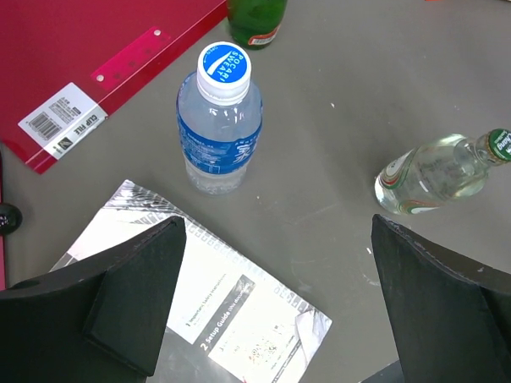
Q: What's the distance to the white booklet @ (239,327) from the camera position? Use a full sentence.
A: Looking through the camera, the white booklet @ (239,327) is about 32.7cm away.
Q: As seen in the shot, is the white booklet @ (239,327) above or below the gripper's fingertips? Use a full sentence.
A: The white booklet @ (239,327) appears below the gripper's fingertips in the shot.
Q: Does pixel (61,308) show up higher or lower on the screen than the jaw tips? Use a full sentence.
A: In the photo, pixel (61,308) appears lower than the jaw tips.
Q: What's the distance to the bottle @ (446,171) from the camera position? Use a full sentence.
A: Looking through the camera, the bottle @ (446,171) is about 28.5cm away.
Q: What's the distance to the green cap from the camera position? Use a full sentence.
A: Looking through the camera, the green cap is about 24.7cm away.
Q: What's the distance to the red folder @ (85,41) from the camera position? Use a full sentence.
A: Looking through the camera, the red folder @ (85,41) is about 37.7cm away.
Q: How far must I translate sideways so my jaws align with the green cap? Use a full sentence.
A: The left/right gap between the gripper fingers and the green cap measures 17.0cm to the right.
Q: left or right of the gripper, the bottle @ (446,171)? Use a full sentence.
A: For alignment with the bottle @ (446,171), the direction of travel is right.
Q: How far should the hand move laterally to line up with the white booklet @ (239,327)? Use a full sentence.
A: Measured sideways from the fingers, the position of the white booklet @ (239,327) is 3.6cm to the left.
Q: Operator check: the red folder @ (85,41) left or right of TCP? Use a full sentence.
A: In the photo, the red folder @ (85,41) is found to the left of the gripper.
